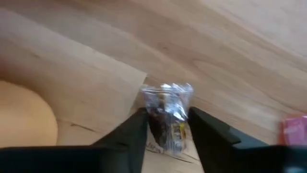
1. From this vantage point, how far off is the tiny brown wrapped candy located at (x=167, y=115)? Roughly is fine.
Around 10 cm
